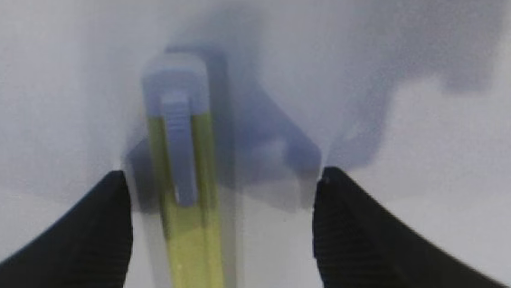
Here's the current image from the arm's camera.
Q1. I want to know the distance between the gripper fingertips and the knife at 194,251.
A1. Distance is 2.0 centimeters.

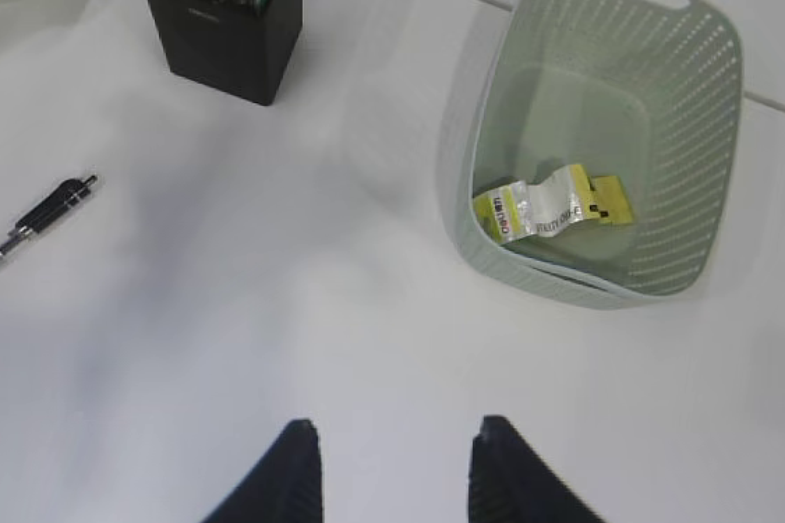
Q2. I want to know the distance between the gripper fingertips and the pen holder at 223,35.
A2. Distance is 35.9 centimeters.

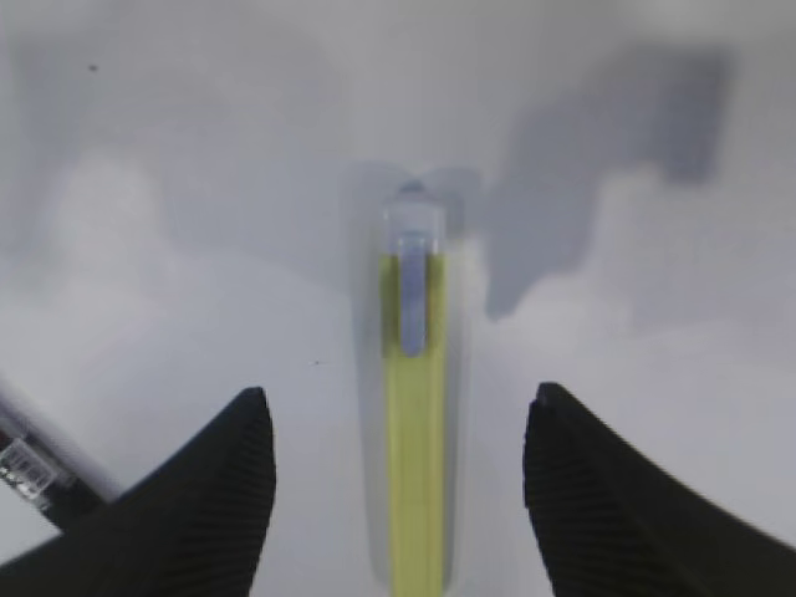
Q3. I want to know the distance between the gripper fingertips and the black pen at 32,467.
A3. Distance is 11.3 centimeters.

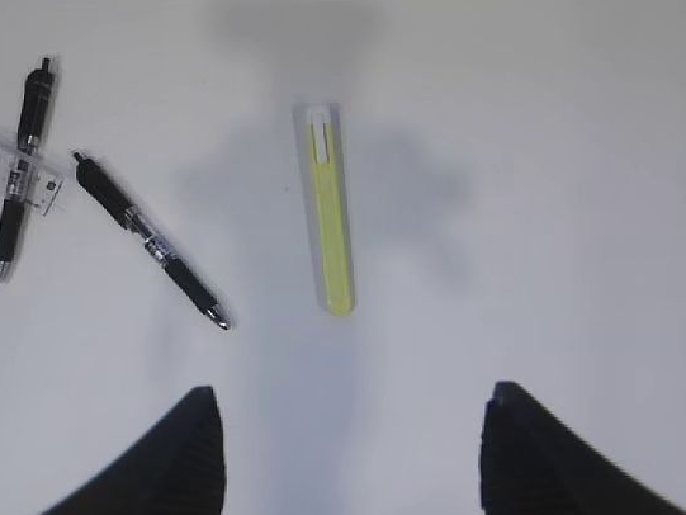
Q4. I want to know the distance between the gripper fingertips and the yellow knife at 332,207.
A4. Distance is 26.1 centimeters.

